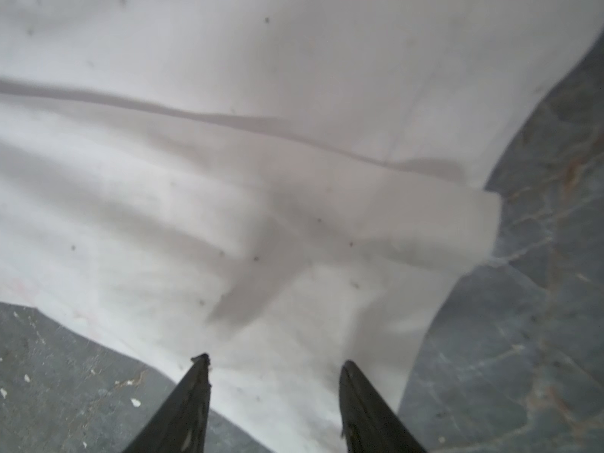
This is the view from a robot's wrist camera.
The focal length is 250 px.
**Need depth of pixel (466, 23) from the camera. [centimetres]**
7.6cm or so.

**what depth is pixel (544, 77) at
[centimetres]**
The camera is 7.8cm from pixel (544, 77).

**How far does pixel (546, 141) lie from the point of view of this shot? [centimetres]**
I'd say 8.3cm.

**How much more remote from the camera is pixel (27, 321) than pixel (22, 210)? [centimetres]**
By about 5.2cm.

